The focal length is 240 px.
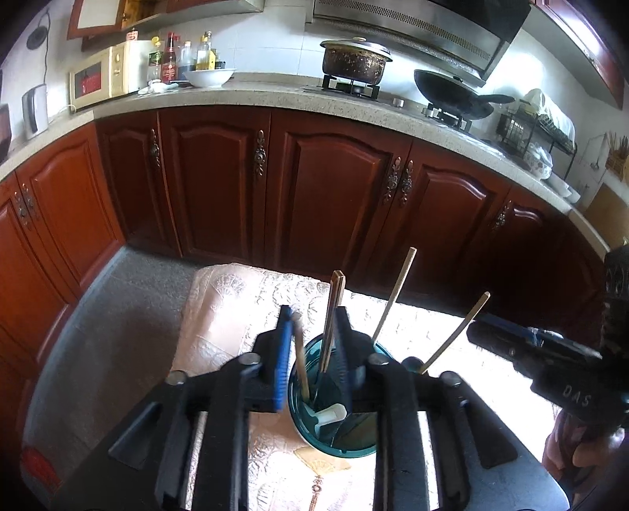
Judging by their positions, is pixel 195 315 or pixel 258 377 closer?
pixel 258 377

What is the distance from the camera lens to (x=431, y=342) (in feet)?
1.13

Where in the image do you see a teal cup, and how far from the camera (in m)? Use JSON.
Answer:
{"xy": [334, 432], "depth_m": 0.185}

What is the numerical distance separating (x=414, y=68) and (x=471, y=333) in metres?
1.22

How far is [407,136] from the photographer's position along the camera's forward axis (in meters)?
0.58

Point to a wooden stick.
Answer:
(301, 362)

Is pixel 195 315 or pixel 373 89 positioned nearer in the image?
pixel 195 315

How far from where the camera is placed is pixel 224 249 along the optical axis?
96.8 centimetres

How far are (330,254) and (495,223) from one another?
0.65 meters

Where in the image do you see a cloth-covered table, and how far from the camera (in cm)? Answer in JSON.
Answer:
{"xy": [220, 307], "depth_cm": 33.6}

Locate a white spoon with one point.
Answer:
(330, 413)

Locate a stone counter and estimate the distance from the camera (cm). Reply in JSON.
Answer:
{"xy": [275, 98], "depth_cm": 53.9}

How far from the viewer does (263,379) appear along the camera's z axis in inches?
2.88

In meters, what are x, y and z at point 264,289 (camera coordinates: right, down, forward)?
(-0.071, 0.049, 0.359)

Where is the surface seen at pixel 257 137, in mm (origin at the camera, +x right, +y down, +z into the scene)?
(-159, -352, 638)

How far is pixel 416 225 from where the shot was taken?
76.5cm

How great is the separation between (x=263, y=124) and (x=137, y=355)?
3.165 feet

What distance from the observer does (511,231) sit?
69.5 centimetres

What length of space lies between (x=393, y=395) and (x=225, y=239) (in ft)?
3.10

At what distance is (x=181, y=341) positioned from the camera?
1.098 feet

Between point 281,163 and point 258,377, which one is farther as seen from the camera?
point 281,163

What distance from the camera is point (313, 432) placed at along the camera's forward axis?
0.557 ft
